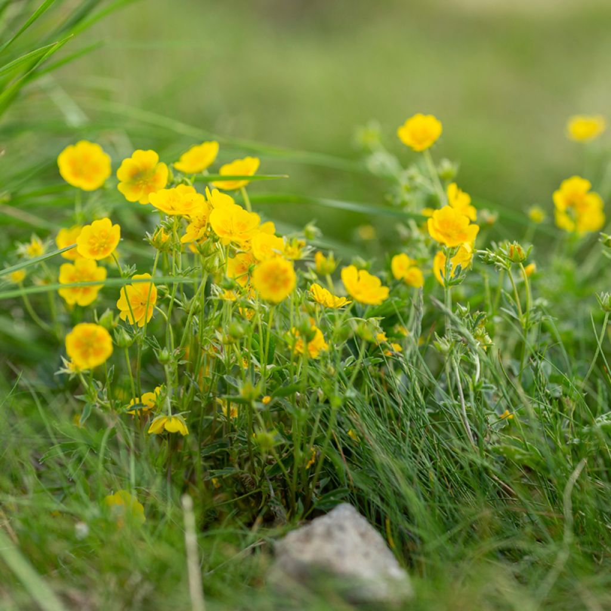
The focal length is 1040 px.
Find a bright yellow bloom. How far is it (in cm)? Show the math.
Pixel: (578, 206)
Edge pixels: (564, 180), (591, 231)
Size in the image = √((591 − 564)² + (231 − 180)²) = 58 px
Physical size ≈ 2.9 cm
Depth = focal length × physical size / size in the image = 1040 × 2.9 / 58 = 52.0 cm
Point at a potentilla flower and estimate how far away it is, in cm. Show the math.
Pixel: (142, 176)
Edge pixels: (125, 198), (157, 154)
Size in the image = √((157 − 125)² + (198 − 154)²) = 54 px
Physical size ≈ 2.2 cm
Depth = focal length × physical size / size in the image = 1040 × 2.2 / 54 = 42.4 cm
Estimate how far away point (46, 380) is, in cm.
46.1
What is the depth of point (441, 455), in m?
0.397
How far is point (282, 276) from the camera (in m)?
0.365
